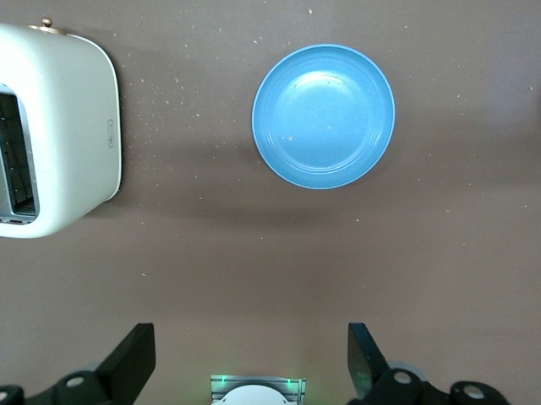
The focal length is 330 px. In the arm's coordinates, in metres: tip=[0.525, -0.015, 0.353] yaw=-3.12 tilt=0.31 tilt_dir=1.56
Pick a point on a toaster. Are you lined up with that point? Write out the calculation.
Toaster: at (61, 156)
Spot straight below the gripper: (268, 158)
Error right in the picture ~ -0.215 m
Error up in the picture ~ 0.040 m
Picture right, in the arm's axes = (cos(yaw), sin(yaw)) = (cos(-3.12), sin(-3.12)) = (-1.000, -0.022)
Picture up, in the arm's axes = (-sin(yaw), cos(yaw)) = (0.022, -1.000)
Move = error right * picture right + error up * picture up = -0.215 * (-1.000, -0.022) + 0.040 * (0.022, -1.000) = (0.216, -0.035) m
New position = tip + move = (0.525, -0.015) + (0.216, -0.035) = (0.741, -0.050) m
Distance to move = sqrt(0.216**2 + (-0.035)**2) = 0.219 m
Lined up (within 0.02 m)? 0.219 >= 0.02, so no
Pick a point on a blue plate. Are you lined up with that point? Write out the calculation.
Blue plate: at (324, 111)
Spot straight below the gripper: (268, 158)
Error right in the picture ~ 0.081 m
Error up in the picture ~ 0.063 m
Picture right, in the arm's axes = (cos(yaw), sin(yaw)) = (cos(-3.12), sin(-3.12)) = (-1.000, -0.022)
Picture up, in the arm's axes = (-sin(yaw), cos(yaw)) = (0.022, -1.000)
Move = error right * picture right + error up * picture up = 0.081 * (-1.000, -0.022) + 0.063 * (0.022, -1.000) = (-0.080, -0.065) m
New position = tip + move = (0.525, -0.015) + (-0.080, -0.065) = (0.445, -0.080) m
Distance to move = sqrt((-0.080)**2 + (-0.065)**2) = 0.103 m
Lined up (within 0.02 m)? 0.103 >= 0.02, so no
